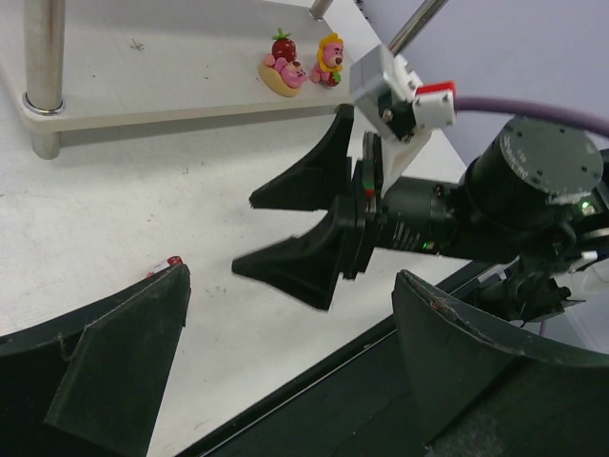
Input: Should the TCP slide left or right to align with the shelf leg located at [48, 75]?
Output: Left.
Input: What direction, left or right, puts the gripper in line with the strawberry toy located at [284, 48]?
Output: Left.
Input: How far does the hand have to reach forward to get level with the shelf leg located at [48, 75] (cm)?
Output: 19.4 cm.
Input: i need the depth for the strawberry toy located at [284, 48]
Report lengths in cm.
Output: 46.5 cm.
